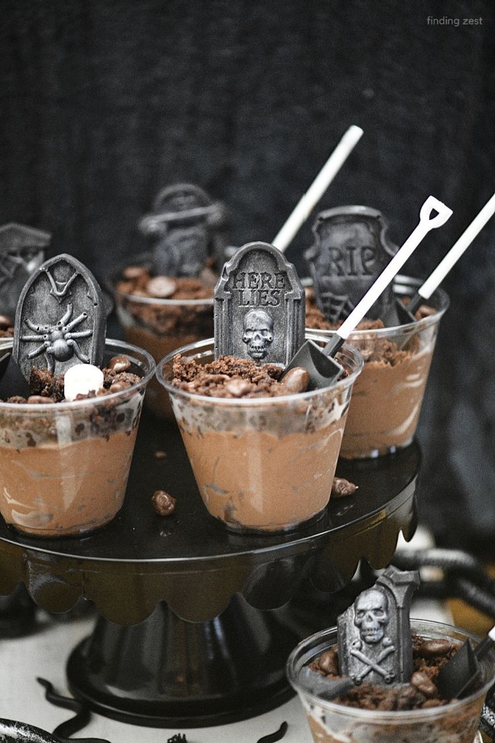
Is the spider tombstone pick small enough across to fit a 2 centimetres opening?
no
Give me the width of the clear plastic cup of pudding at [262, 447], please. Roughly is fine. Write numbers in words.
nine centimetres
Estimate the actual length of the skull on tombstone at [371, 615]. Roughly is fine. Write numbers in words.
two centimetres
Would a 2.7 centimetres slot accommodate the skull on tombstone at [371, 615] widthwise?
yes
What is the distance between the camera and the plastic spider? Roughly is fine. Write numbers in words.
sixty-one centimetres
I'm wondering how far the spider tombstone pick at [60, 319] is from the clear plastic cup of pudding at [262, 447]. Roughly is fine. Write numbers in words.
twelve centimetres
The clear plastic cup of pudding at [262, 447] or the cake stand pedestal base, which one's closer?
the clear plastic cup of pudding
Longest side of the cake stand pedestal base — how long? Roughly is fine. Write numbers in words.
eleven centimetres
